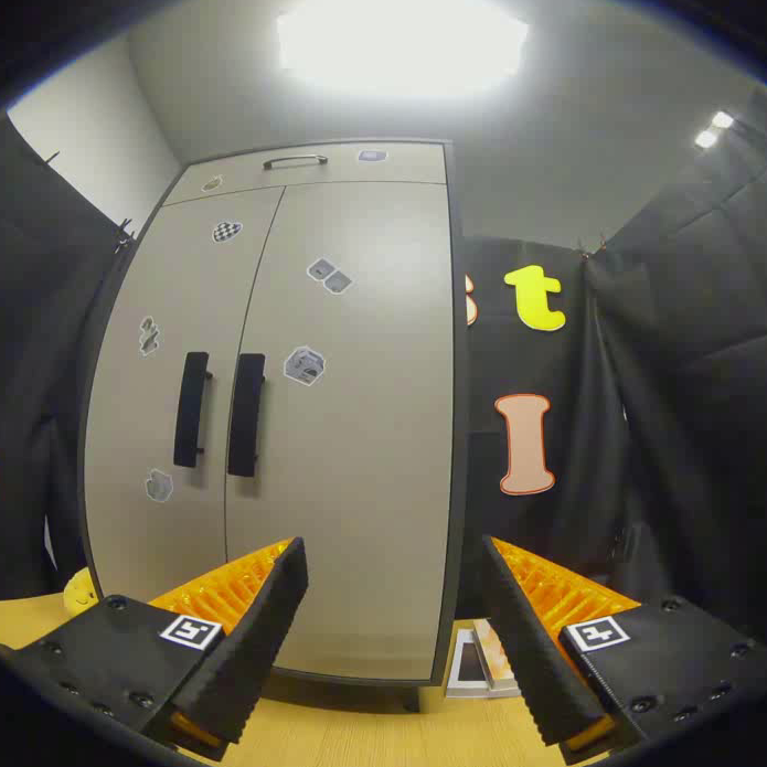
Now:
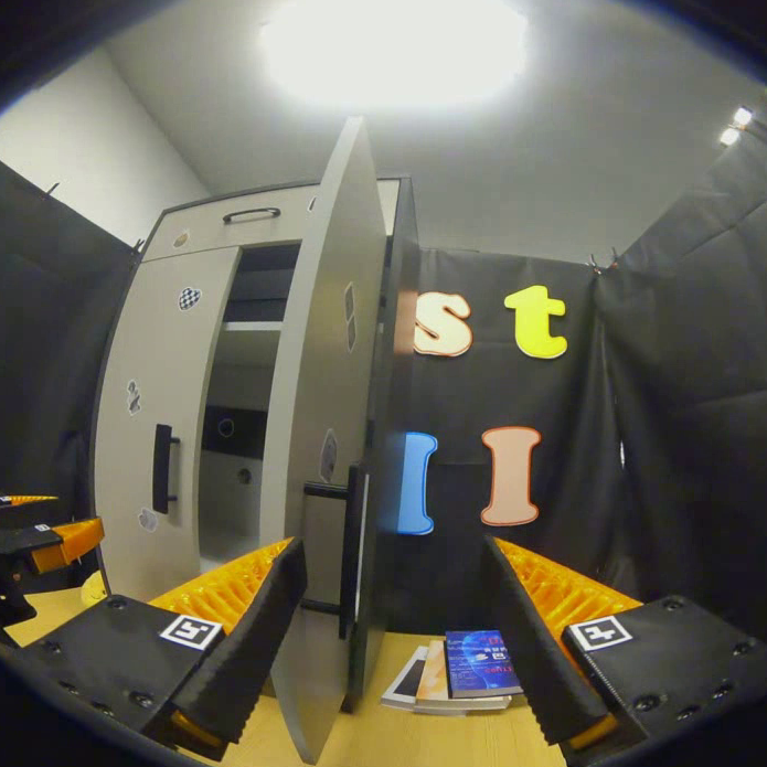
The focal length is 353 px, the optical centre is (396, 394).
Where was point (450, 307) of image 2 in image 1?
hidden
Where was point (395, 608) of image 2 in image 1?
hidden
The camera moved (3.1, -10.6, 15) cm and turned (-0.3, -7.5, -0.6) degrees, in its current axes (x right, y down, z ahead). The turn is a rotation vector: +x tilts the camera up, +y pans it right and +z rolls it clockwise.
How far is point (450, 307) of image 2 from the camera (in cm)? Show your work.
Match in image 1: hidden, so can't triangulate
Depth: about 102.3 cm
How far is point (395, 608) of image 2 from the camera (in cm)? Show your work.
Match in image 1: hidden, so can't triangulate
Depth: about 80.7 cm
